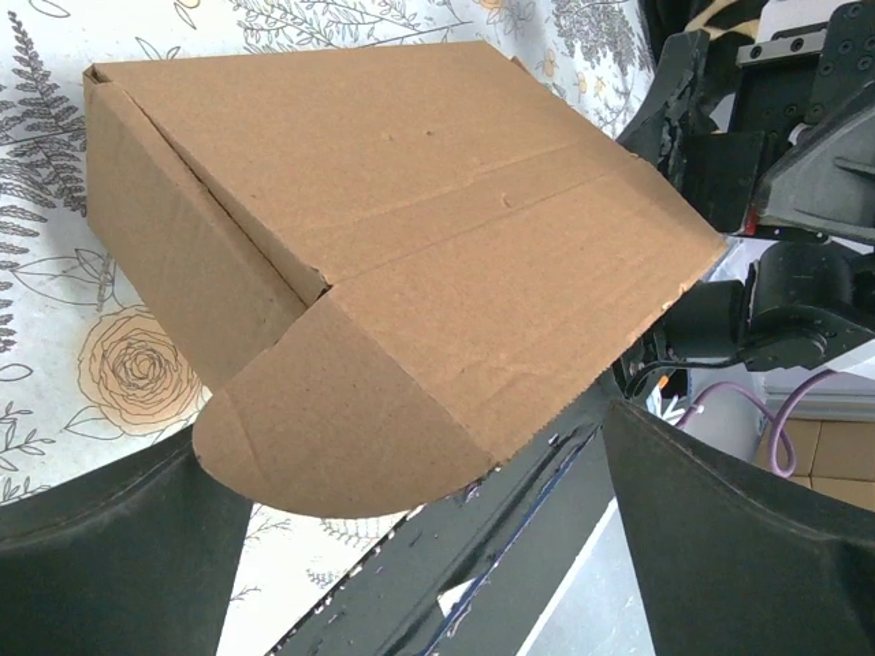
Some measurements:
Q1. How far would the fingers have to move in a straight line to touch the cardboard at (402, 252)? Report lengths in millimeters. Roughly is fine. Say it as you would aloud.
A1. Forty-two millimetres

